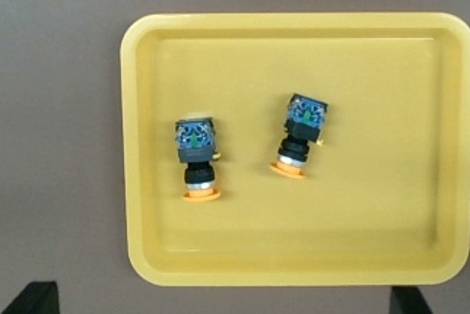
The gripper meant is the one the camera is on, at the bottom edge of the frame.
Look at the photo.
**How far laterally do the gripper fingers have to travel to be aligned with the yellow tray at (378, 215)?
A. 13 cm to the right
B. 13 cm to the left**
A.

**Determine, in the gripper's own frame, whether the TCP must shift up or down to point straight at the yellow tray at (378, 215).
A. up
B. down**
B.

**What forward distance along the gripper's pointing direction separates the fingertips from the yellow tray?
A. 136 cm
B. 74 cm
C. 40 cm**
C.

